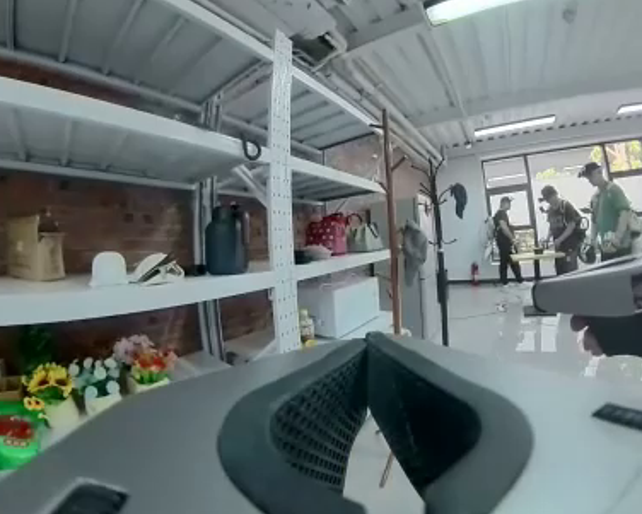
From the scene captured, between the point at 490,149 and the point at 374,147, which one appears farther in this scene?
the point at 490,149

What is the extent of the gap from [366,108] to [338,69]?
0.596 m

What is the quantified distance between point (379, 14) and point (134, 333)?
2.607 meters

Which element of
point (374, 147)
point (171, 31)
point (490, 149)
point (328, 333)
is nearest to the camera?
point (171, 31)

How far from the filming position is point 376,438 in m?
1.318

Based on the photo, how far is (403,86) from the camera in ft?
8.115

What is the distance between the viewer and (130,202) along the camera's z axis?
3.423ft

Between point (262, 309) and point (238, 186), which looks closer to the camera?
point (238, 186)

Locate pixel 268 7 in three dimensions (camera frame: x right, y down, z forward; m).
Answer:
(-0.381, -1.476, 1.138)

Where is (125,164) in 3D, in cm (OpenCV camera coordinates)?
(-74.4, -31.5, 83.2)

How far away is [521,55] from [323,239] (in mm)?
2796

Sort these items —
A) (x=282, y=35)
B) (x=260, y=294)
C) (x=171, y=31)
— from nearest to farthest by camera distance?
1. (x=171, y=31)
2. (x=282, y=35)
3. (x=260, y=294)

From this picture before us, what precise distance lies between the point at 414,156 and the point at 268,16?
3424 mm

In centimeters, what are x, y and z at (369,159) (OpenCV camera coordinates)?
(55.2, -113.3, 280.8)

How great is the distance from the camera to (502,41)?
4.974ft

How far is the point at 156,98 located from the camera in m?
1.013

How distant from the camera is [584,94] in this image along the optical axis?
176.1 centimetres

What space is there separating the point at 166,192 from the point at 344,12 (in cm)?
182.3

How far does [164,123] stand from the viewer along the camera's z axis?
0.565m

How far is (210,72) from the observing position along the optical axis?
3.003ft

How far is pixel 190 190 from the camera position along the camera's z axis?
4.025 feet

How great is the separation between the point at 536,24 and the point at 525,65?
682mm

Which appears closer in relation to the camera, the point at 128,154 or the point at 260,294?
the point at 128,154
